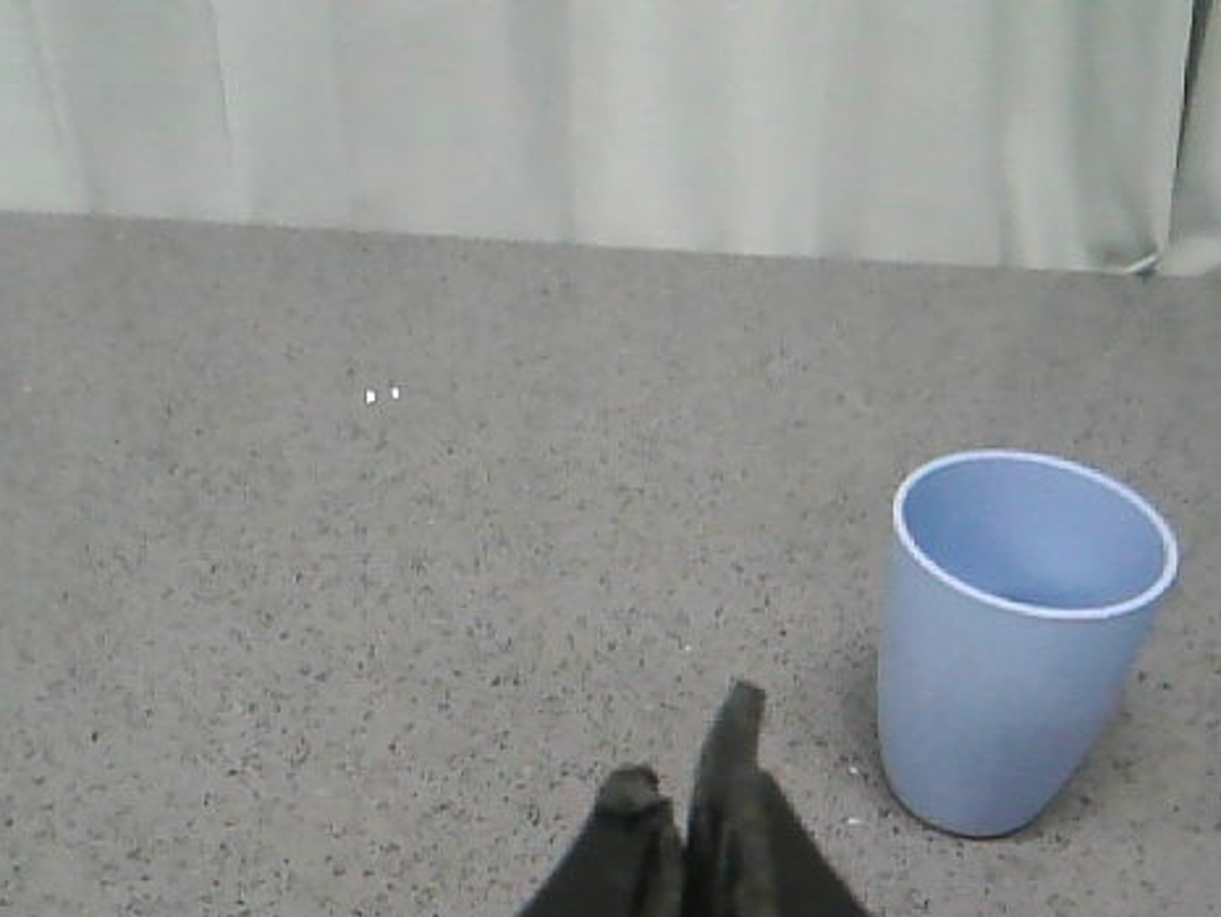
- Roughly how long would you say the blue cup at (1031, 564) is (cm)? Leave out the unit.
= 11.7
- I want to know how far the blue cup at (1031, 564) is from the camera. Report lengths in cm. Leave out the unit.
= 40.8
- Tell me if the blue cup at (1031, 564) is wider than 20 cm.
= Nope.
